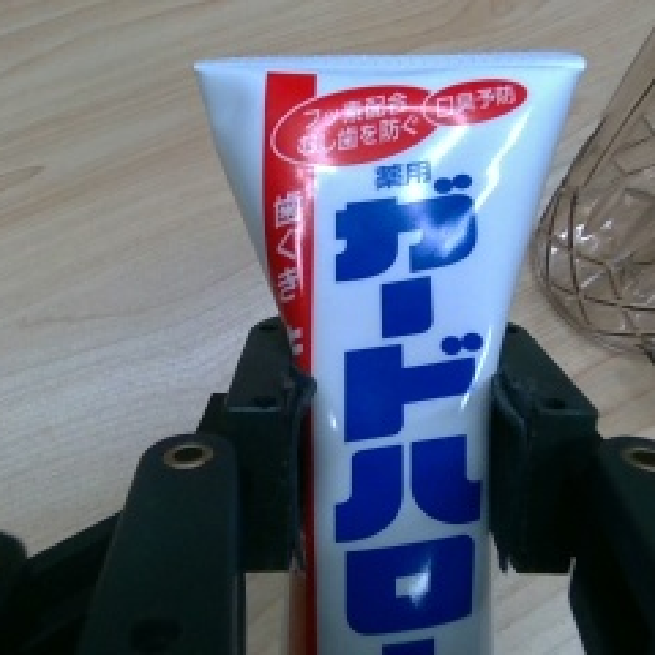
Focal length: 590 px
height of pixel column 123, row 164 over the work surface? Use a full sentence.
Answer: Pixel column 123, row 164 is 0.000 m above the work surface.
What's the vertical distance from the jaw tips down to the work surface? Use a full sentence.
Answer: The tool tip's height over the work surface is 0.077 m.
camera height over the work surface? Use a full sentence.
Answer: The lens's height over the work surface is 0.185 m.
